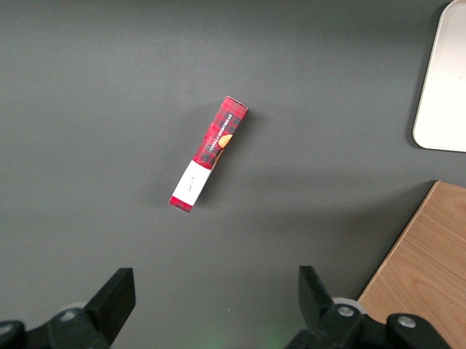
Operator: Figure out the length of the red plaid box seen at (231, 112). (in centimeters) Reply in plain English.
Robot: Best guess, 21.8 centimetres.
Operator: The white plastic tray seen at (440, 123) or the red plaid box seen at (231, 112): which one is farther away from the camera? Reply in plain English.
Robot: The white plastic tray is the farther one.
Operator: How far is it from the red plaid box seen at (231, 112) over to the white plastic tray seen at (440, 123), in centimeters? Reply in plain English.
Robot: Straight line: 41.0 centimetres.
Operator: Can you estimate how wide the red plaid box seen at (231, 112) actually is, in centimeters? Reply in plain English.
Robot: The red plaid box seen at (231, 112): about 3.7 centimetres.
